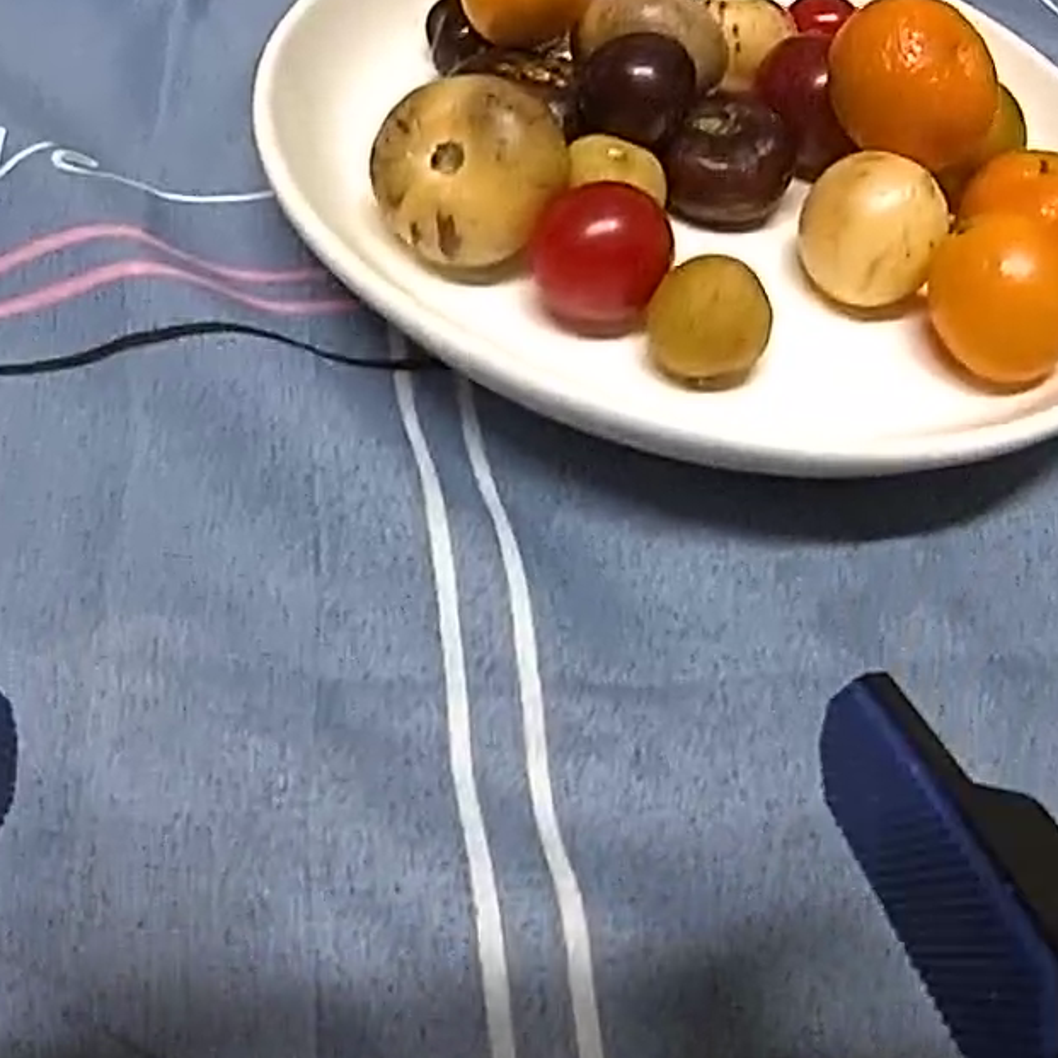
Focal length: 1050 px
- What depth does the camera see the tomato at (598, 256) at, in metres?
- 0.222 metres.
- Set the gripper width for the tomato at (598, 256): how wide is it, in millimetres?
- 29 millimetres.
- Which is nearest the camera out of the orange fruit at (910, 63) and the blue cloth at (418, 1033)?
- The blue cloth.
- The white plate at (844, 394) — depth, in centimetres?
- 22.5 centimetres.
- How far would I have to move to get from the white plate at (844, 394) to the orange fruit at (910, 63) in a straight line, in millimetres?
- 82 millimetres.
